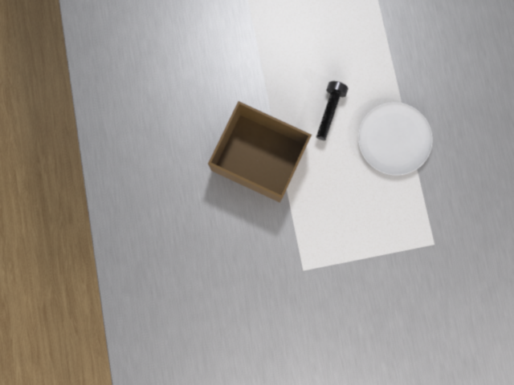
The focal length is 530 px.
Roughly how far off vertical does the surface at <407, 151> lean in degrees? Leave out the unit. 90
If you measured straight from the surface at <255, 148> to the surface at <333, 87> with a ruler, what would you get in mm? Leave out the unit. 176
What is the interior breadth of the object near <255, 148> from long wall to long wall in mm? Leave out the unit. 111
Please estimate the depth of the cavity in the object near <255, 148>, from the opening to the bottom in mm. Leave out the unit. 75
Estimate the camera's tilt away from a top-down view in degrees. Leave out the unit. 6
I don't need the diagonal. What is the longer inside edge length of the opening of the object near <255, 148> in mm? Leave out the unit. 129
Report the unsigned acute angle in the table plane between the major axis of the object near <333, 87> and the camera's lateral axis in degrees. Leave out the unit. 71
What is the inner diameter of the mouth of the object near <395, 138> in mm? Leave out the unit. 132
